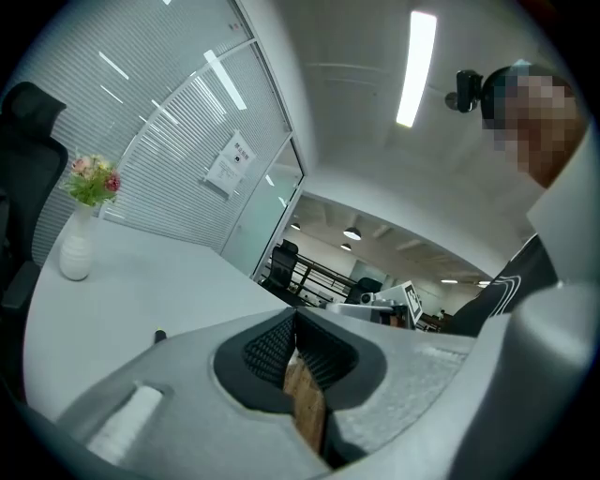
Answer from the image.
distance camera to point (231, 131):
91.9 cm.
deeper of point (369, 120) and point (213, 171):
Point (369, 120).
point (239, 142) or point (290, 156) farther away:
Point (290, 156).
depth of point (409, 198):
213.1 cm.
